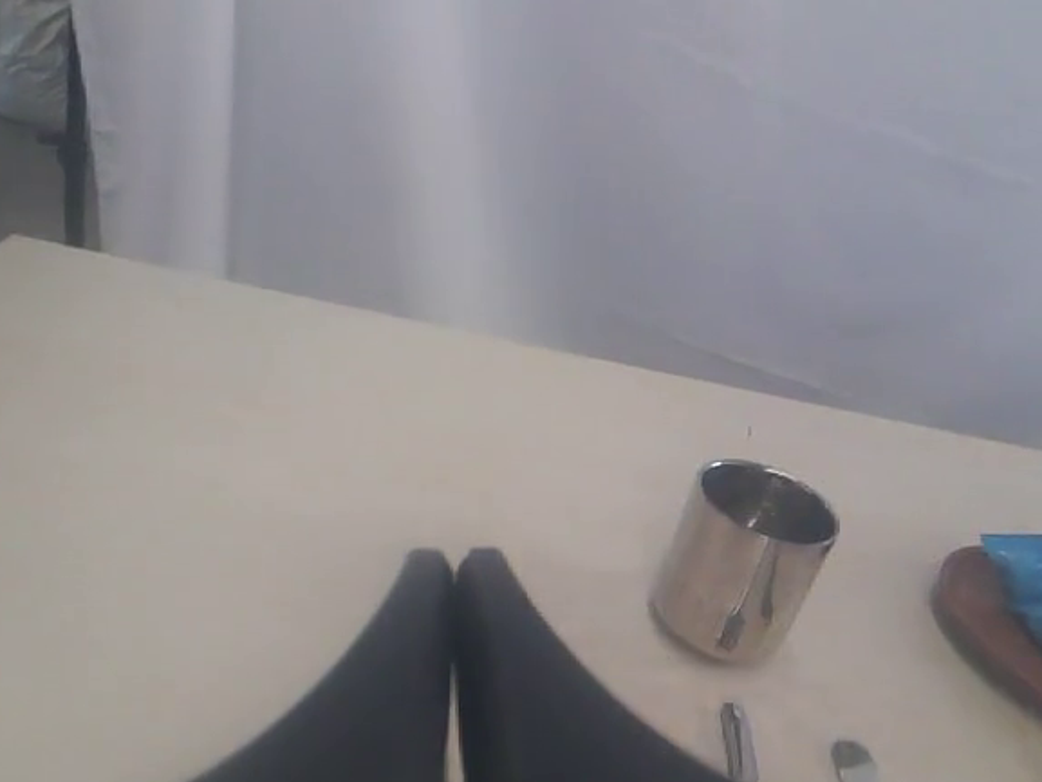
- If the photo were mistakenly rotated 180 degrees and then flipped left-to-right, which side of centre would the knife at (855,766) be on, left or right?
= right
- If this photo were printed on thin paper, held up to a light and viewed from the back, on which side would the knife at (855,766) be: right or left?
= left
